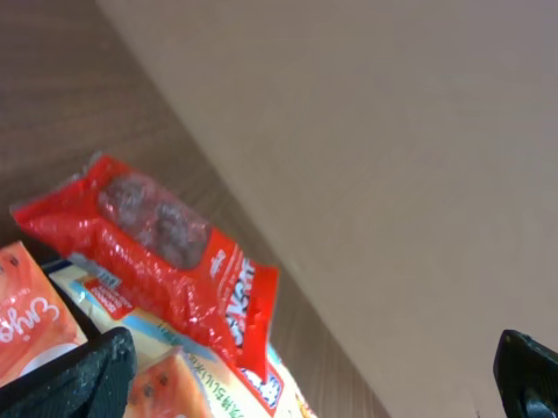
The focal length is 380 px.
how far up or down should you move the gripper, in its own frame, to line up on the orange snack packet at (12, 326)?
down 35 mm
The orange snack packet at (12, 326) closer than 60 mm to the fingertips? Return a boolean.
false
